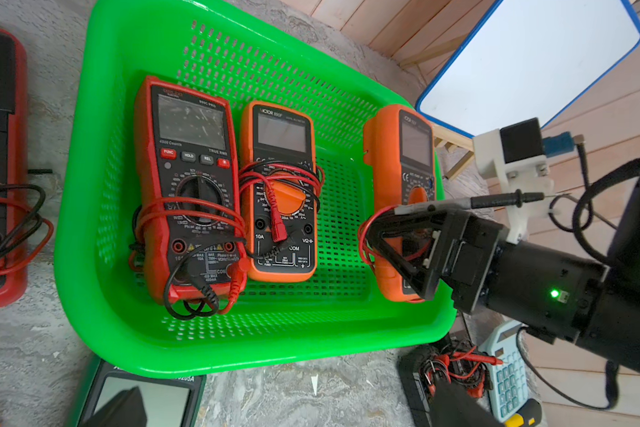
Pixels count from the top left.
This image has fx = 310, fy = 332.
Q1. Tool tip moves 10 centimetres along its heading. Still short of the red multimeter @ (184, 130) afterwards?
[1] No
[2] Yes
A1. 2

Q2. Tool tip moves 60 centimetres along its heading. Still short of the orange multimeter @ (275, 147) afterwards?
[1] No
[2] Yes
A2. 1

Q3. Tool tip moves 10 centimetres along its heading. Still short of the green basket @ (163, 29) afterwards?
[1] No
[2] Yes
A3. 2

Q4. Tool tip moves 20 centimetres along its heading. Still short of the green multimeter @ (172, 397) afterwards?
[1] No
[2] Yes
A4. 1

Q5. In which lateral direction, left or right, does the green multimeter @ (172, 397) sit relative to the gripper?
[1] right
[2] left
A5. 2

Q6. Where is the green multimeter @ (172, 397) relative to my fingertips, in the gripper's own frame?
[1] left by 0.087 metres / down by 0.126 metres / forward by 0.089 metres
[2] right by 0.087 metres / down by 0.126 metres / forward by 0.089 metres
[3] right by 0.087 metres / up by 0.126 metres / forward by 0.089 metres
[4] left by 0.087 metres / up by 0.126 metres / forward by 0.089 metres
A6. 1

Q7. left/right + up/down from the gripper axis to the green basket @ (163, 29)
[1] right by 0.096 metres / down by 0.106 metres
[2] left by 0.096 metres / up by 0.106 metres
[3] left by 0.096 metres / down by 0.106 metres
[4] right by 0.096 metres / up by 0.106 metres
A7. 2

